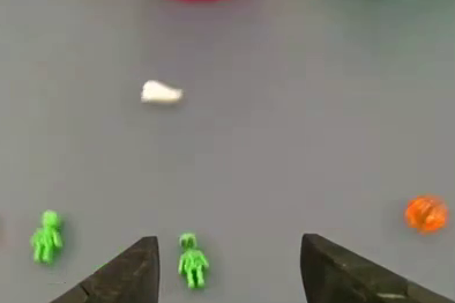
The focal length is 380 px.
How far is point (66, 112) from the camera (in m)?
0.316
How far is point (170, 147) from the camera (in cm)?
29.1
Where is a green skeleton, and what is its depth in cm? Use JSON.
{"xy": [193, 263], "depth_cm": 23.9}
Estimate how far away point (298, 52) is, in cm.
32.1
